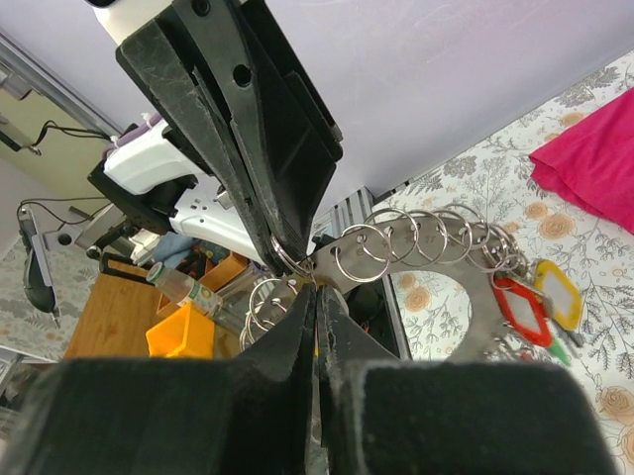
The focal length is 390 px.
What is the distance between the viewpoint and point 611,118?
1.691 feet

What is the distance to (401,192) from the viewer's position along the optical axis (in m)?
0.729

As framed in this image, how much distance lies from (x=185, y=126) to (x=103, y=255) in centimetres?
170.4

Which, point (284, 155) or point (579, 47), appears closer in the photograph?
point (284, 155)

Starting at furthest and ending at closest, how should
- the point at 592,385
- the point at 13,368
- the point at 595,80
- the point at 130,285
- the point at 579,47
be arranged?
the point at 130,285 > the point at 13,368 > the point at 579,47 > the point at 595,80 > the point at 592,385

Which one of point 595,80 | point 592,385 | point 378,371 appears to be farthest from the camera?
point 595,80

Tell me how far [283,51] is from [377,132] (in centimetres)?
57.2

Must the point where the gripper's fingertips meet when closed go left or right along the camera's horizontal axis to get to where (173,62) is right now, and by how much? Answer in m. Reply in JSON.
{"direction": "left", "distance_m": 0.062}

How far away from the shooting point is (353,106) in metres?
0.705

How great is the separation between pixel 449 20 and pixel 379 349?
68.3cm

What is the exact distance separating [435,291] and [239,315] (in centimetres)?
43.8

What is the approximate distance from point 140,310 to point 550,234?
7.432ft

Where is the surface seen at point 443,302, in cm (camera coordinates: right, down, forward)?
(16.7, 8.2, 52.8)

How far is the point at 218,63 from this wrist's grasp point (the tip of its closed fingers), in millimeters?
102

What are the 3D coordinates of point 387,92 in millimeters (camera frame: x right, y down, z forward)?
(120, -267, 691)

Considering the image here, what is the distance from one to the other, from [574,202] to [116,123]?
2.422 ft

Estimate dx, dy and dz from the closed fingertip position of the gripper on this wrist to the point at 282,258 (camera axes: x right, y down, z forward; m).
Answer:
(-0.014, -0.012, 0.001)

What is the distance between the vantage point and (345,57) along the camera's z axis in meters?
0.648

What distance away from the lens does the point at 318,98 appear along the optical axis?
0.651 feet

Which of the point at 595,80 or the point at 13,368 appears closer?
the point at 595,80

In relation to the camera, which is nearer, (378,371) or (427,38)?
(378,371)

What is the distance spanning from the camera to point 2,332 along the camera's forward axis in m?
1.744

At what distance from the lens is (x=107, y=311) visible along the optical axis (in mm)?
2126

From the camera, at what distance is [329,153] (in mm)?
204

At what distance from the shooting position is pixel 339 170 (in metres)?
0.793

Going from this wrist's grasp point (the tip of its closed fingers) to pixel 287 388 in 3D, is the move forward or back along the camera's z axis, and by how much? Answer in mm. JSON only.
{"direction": "back", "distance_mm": 106}

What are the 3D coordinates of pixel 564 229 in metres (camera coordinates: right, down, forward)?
(0.306, -0.016, 0.483)
